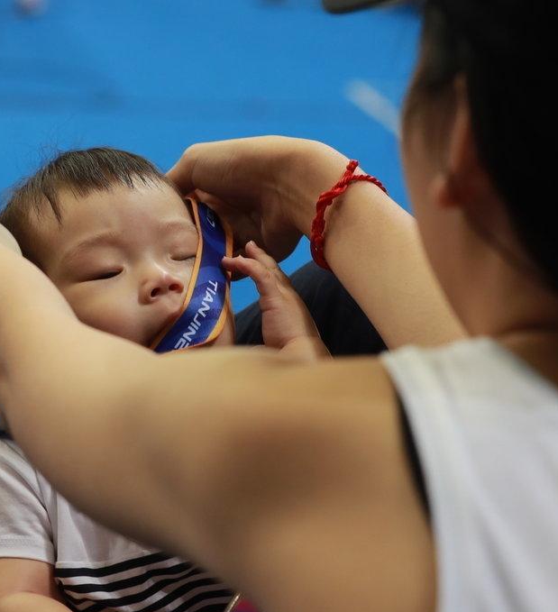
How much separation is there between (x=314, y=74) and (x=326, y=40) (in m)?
1.02

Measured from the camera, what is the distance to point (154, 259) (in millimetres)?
1164

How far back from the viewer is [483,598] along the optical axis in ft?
1.90

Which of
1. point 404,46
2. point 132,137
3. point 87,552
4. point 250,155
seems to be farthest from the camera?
point 404,46

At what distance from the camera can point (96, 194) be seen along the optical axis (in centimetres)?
116

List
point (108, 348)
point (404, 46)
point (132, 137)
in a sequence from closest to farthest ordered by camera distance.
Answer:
point (108, 348), point (132, 137), point (404, 46)

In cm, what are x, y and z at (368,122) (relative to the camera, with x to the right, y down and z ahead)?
(40, -83, 532)

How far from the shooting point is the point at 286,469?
61 centimetres

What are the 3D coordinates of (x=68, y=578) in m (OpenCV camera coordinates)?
(-0.19, 0.24, 1.04)

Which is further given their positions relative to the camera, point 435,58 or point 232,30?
point 232,30

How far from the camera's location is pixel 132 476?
0.66m

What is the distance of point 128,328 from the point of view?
112cm

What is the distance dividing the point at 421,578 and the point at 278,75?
18.6 feet

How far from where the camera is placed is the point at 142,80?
5.77 meters

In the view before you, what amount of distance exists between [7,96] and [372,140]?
64.6 inches

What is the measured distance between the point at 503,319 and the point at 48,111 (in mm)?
4559

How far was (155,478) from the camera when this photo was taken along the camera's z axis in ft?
2.14

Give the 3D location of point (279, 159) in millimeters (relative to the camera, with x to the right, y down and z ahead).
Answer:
(1, -162, 1305)

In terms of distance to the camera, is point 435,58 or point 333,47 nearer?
point 435,58

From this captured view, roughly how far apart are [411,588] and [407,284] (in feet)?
1.92

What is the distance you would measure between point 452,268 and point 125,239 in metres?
0.52

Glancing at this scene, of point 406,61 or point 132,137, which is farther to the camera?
point 406,61

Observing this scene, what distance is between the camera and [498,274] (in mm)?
667
